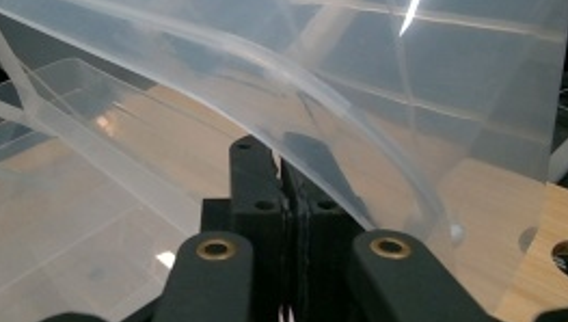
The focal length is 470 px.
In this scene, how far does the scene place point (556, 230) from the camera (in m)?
0.43

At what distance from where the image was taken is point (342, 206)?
8.4cm

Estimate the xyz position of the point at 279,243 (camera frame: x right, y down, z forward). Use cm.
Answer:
(-0.1, 1.4, 8.2)

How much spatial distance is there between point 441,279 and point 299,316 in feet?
0.10

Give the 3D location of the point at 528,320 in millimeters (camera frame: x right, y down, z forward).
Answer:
(171, 112, 355)

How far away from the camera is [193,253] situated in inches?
2.74

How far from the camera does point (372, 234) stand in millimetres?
77

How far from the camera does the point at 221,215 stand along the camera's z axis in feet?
0.29

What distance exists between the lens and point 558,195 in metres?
0.46

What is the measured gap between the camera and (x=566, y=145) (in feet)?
5.18

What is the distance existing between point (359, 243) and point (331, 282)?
13mm

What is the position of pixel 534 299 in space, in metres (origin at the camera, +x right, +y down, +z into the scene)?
(0.183, 0.101, 0.370)

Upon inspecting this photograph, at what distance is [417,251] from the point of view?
0.238 ft

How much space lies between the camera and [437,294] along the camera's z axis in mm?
63

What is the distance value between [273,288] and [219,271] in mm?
19
